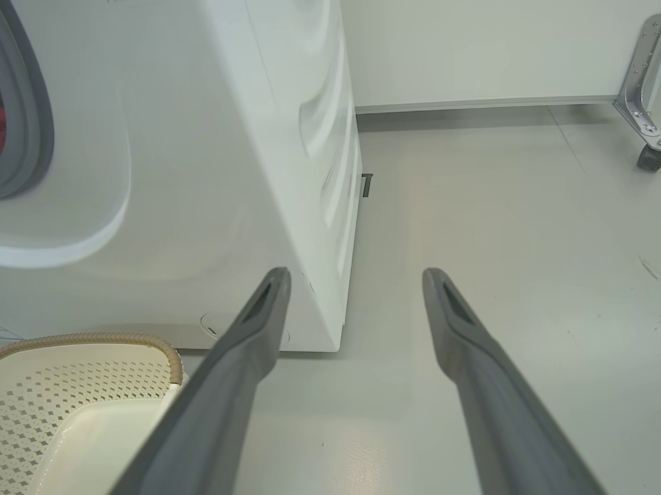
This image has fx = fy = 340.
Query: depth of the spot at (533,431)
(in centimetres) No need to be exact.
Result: 6 cm
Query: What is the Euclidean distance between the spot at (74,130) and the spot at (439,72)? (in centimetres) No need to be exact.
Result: 66 cm
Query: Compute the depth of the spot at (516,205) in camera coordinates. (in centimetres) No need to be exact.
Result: 60 cm
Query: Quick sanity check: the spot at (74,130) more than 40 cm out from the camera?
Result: no
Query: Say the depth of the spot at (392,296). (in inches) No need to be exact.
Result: 20 in
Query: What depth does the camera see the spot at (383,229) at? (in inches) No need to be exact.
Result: 24 in
